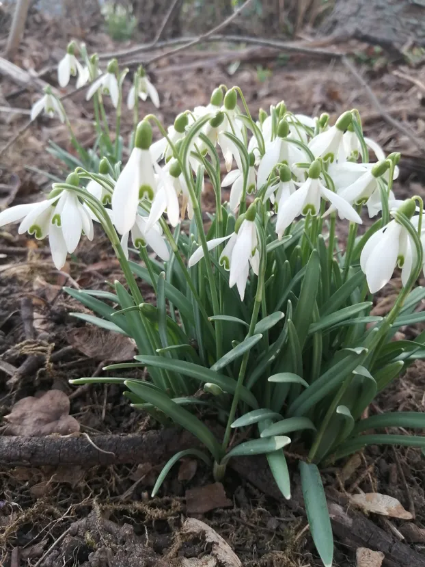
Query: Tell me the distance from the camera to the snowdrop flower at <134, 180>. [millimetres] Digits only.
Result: 218
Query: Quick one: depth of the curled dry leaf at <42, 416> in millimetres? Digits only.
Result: 307
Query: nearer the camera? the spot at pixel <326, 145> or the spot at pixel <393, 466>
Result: spot at pixel <326, 145>
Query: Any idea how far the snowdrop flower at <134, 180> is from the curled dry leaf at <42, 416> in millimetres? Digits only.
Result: 143
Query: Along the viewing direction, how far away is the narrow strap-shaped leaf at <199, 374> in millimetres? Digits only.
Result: 267
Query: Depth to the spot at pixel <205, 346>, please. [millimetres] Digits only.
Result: 297
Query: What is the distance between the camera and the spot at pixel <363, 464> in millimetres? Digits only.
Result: 307
